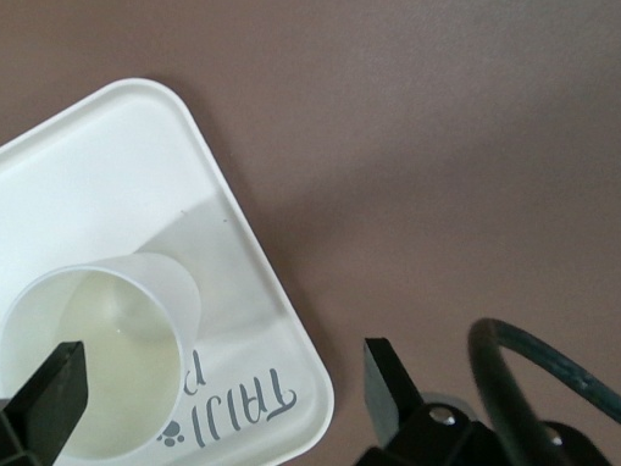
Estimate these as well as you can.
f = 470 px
Measured along the approach axis, the fingertips are short of the tray seen at (45,198) by 10.9 cm.
To be level with the cup seen at (100,356), the gripper must still advance 7.2 cm.
Relative to the end effector, the tray seen at (45,198) falls on the left.
Before approaching the cup seen at (100,356), the arm must first move 6.7 cm left and 4.1 cm down.
